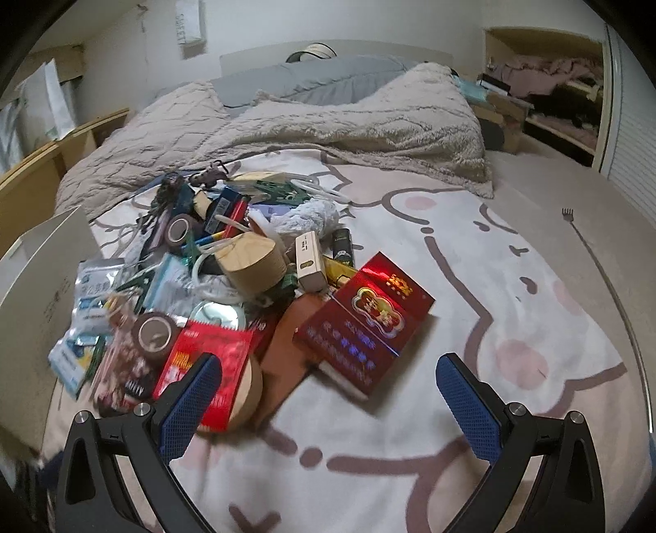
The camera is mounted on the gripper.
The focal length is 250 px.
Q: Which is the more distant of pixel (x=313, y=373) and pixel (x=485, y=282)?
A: pixel (x=485, y=282)
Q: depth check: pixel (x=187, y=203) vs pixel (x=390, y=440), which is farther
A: pixel (x=187, y=203)
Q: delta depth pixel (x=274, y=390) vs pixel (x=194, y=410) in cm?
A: 7.1 centimeters
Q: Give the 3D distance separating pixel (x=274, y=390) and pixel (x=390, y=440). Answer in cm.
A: 7.7 centimeters
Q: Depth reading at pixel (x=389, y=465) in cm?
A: 10.8 centimeters
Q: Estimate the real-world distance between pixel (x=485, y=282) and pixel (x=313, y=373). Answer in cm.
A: 16.5 centimeters
